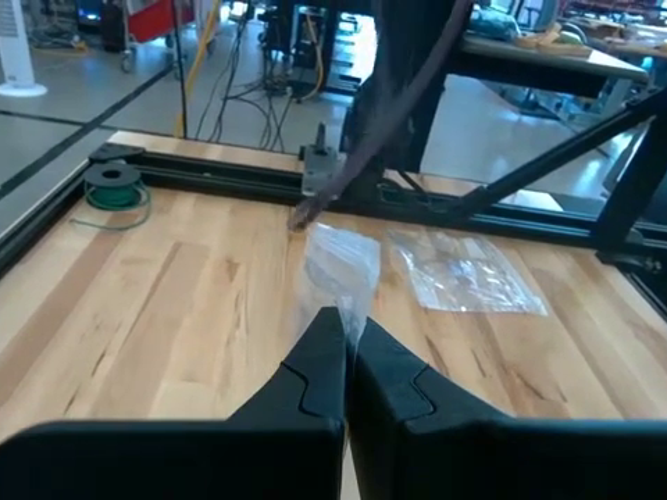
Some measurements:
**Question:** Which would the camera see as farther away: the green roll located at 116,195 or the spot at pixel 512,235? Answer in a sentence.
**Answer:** My answer is the spot at pixel 512,235.

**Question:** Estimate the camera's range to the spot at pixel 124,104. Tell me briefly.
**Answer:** 3.11 meters.

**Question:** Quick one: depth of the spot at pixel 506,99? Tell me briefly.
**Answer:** Close to 4.63 meters.

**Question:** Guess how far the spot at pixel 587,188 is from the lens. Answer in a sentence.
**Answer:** It's roughly 2.99 meters from the lens.

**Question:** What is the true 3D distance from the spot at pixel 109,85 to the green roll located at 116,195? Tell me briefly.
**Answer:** Just about 3.50 meters.

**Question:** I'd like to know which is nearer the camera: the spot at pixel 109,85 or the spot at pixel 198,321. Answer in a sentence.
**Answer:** The spot at pixel 198,321 is nearer.

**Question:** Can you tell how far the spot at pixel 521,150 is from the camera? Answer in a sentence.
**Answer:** The camera is 3.37 meters from the spot at pixel 521,150.

